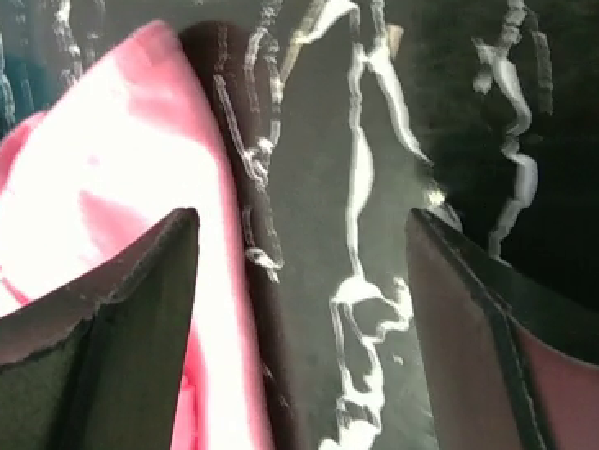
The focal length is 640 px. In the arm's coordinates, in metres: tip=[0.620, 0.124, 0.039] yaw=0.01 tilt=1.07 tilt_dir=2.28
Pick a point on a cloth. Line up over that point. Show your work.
Cloth: at (126, 149)
Spot straight below the gripper: (373, 203)
Gap right in the picture ≈ -0.088 m
Gap up in the picture ≈ 0.007 m
Picture right, in the arm's axes = (cos(yaw), sin(yaw)) = (cos(0.01), sin(0.01)) = (1.000, 0.010)
Picture up, in the arm's axes = (-sin(yaw), cos(yaw)) = (-0.010, 1.000)
Move = gap right × picture right + gap up × picture up = -0.088 × (1.000, 0.010) + 0.007 × (-0.010, 1.000) = (-0.088, 0.006) m
Goal = tip + move = (0.620, 0.124) + (-0.088, 0.006) = (0.532, 0.130) m
Distance to move = √((-0.088)² + 0.006²) = 0.088 m
Lined up before the move (within 0.02 m)? 0.088 ≥ 0.02, so no
